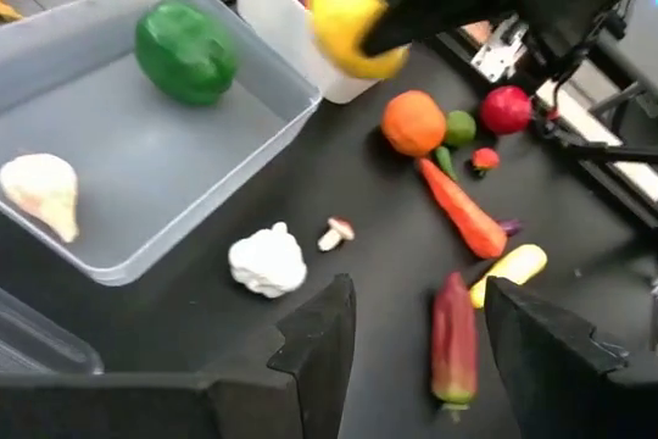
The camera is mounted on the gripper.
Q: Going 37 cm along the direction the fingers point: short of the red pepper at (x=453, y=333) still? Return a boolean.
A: false
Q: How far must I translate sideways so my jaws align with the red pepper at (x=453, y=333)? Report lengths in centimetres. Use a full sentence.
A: I need to move sideways to line up with the red pepper at (x=453, y=333), and the move is 5.5 cm right.
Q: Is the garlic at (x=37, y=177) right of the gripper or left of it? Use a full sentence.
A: The lateral correction needed for the garlic at (x=37, y=177) is to the left.
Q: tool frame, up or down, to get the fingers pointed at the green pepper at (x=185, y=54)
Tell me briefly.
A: Move the gripper up.
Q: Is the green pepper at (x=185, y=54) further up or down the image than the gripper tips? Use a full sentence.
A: In the image, the green pepper at (x=185, y=54) appears further up.
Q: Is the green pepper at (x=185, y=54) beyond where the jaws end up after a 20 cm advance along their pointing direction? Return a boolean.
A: true
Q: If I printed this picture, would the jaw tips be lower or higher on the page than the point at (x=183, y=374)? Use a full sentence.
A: In the picture, the jaw tips appear higher than the point at (x=183, y=374).
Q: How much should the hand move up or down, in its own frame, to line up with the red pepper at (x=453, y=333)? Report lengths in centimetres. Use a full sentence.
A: In the wrist view, the vertical jog that puts the tool tip in line with the red pepper at (x=453, y=333) is 17.5 cm down.
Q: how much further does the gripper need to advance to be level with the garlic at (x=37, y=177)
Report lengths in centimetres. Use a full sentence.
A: The remaining forward travel before the fingers are even with the garlic at (x=37, y=177) is 17.5 cm.
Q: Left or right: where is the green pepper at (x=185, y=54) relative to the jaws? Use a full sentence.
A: The side of the gripper that the green pepper at (x=185, y=54) is on is the left.
